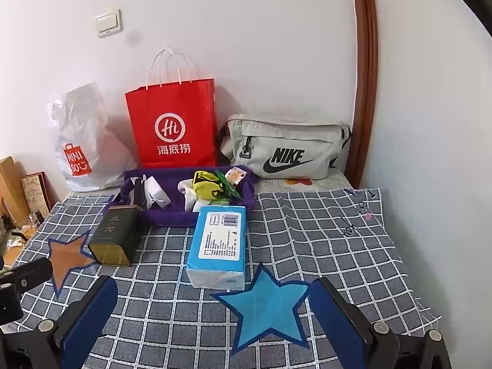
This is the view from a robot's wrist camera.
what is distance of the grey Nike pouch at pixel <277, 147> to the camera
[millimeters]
The camera depth at the grey Nike pouch at pixel <277, 147> is 577 mm.

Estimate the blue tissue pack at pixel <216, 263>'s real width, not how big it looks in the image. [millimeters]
Side to side, the width of the blue tissue pack at pixel <216, 263> is about 89 mm.

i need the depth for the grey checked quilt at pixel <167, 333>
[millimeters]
The distance from the camera to the grey checked quilt at pixel <167, 333> comes out to 305 mm.

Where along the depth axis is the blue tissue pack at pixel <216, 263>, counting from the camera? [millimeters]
The blue tissue pack at pixel <216, 263> lies at roughly 340 mm from the camera.

